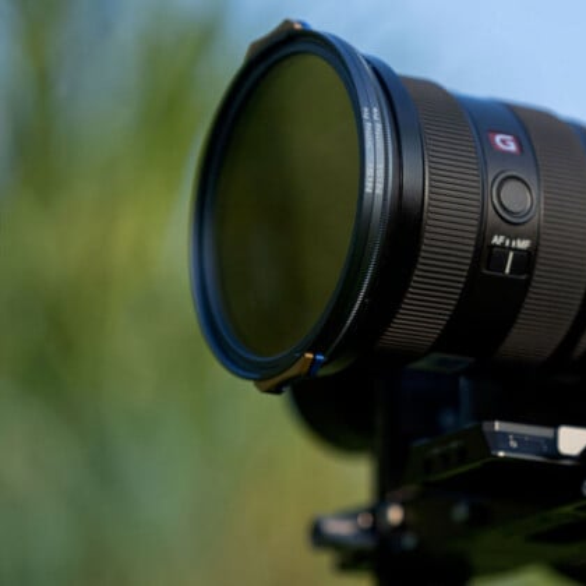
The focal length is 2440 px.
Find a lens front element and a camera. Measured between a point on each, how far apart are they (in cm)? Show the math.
Lens front element: pixel (285, 204), depth ≈ 69.4 cm
Camera: pixel (515, 232), depth ≈ 66.7 cm
Difference in the image plane ≈ 6.7 cm
Depth difference = 69.4 − 66.7 = 2.7 cm
Total distance = √(difference in the image plane² + depth difference²) = √(6.7² + 2.7²) = 7.2 cm
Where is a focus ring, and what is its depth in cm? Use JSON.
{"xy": [438, 221], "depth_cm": 65.2}
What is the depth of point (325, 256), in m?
0.67
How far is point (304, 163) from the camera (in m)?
0.69
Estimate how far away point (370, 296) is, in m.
0.65
